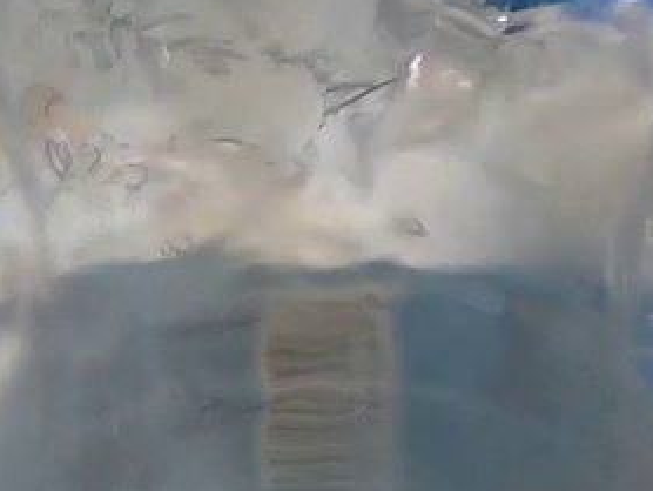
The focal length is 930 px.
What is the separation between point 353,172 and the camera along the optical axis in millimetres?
161

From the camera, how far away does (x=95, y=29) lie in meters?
0.152

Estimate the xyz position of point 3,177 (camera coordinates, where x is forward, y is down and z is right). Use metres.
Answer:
(0.155, -0.012, -0.055)

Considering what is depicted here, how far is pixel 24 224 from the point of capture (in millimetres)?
156

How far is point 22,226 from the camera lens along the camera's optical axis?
6.16 inches

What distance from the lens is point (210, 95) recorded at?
0.158 m

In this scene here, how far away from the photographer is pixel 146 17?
0.503 feet

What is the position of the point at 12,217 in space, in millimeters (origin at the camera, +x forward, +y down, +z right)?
(156, -5, -54)

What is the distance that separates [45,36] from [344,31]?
5.1cm

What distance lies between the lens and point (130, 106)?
0.156 metres

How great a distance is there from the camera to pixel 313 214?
0.160 meters

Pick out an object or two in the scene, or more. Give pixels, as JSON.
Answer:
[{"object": "clear plastic bottle", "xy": [322, 69]}]
